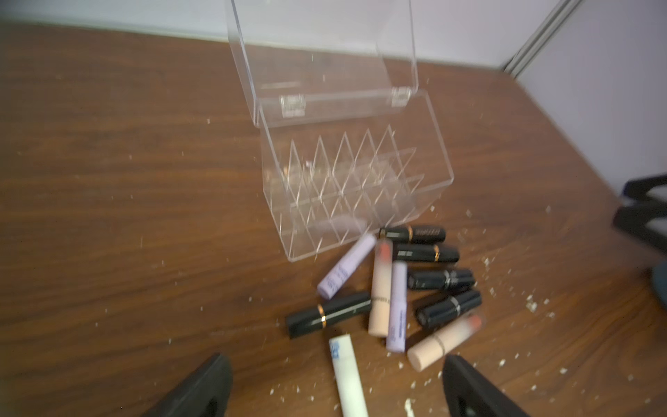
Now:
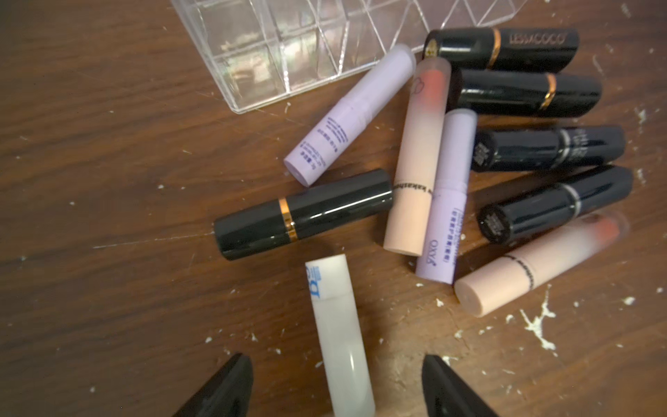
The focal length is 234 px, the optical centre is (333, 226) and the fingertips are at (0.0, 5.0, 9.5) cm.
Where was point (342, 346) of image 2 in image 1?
[351, 387]
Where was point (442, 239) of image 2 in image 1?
[397, 326]
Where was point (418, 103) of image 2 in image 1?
[379, 259]
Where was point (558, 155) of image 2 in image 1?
[445, 283]
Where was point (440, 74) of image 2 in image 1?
[387, 246]
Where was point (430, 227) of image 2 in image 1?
[390, 320]
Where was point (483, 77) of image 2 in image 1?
[407, 247]
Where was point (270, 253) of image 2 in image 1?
[309, 336]
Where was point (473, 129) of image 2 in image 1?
[405, 270]
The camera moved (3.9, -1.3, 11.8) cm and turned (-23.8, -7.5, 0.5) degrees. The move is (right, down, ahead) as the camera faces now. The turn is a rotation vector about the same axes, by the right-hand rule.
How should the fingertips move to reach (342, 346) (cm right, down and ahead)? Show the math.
In image 1: (351, 387)
Lens distortion: small, but non-square pixels can throw off triangulation
Depth ~ 10.2 cm
Right of the camera ~ 0.4 cm
Down from the camera ~ 4.9 cm
Offset = (right, down, depth) - fingertips = (0.4, 4.9, 10.2) - (0.0, 5.0, 9.5) = (0.4, -0.1, 0.7) cm
Is that point where the fingertips would close? maybe
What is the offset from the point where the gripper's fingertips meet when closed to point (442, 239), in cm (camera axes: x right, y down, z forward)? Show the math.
In image 1: (397, 326)
Lens distortion: small, but non-square pixels can throw off triangulation
Depth ~ 11.3 cm
Right of the camera = (x - centre x) * depth / focal length = (442 - 333) * 11.3 / 234 = 5.3 cm
Down from the camera = (y - centre y) * depth / focal length = (239 - 226) * 11.3 / 234 = 0.6 cm
Offset = (right, down, depth) - fingertips = (5.3, 0.6, 11.3) - (0.0, 5.0, 9.5) = (5.3, -4.4, 1.8) cm
Is that point where the fingertips would close? no
